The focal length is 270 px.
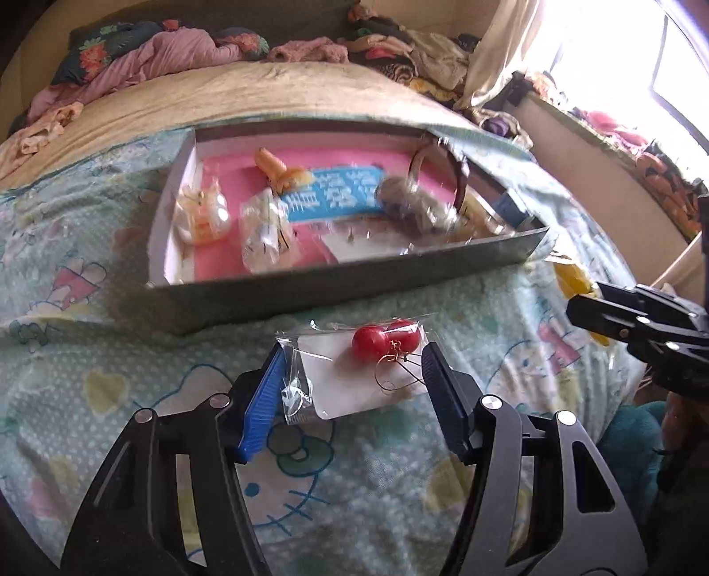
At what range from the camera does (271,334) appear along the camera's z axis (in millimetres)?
133

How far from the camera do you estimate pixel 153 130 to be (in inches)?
11.53

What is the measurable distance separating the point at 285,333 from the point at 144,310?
9.1 centimetres

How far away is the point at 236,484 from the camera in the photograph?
49 millimetres

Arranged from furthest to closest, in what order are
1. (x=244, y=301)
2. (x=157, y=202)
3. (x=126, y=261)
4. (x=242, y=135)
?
(x=242, y=135) → (x=157, y=202) → (x=126, y=261) → (x=244, y=301)

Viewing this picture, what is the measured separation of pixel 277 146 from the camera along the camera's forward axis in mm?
273

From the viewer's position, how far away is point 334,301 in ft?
0.490

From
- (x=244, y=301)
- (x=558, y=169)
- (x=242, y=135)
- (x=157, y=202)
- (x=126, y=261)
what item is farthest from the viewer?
(x=558, y=169)

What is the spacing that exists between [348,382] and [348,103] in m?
0.590

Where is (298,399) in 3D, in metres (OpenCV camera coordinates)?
(-0.023, 0.048, 0.104)

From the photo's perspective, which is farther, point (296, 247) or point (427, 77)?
point (427, 77)

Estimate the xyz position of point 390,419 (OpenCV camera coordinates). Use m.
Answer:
(0.018, 0.068, 0.124)

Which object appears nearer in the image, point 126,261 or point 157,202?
point 126,261

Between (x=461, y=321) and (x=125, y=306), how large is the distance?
8.67 inches

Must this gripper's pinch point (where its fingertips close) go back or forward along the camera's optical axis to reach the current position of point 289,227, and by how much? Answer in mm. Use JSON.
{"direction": "forward", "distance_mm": 29}

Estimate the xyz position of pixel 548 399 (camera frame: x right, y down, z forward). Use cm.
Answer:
(13.7, 8.2, 14.3)

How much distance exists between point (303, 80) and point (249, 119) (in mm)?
463

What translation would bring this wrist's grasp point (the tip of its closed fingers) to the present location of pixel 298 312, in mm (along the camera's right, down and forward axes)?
(-29, -19, 12)

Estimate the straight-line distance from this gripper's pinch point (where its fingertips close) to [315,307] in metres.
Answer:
0.034

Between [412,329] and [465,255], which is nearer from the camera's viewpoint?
[412,329]

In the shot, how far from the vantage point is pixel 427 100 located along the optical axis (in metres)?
0.720

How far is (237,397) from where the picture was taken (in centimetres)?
7.7

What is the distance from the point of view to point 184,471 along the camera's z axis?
0.275ft

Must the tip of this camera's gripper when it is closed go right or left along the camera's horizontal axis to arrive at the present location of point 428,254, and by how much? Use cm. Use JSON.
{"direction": "right", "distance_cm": 4.0}

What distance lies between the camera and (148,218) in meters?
0.171

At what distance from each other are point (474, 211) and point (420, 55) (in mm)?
1737

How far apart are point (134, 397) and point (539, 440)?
0.172 m
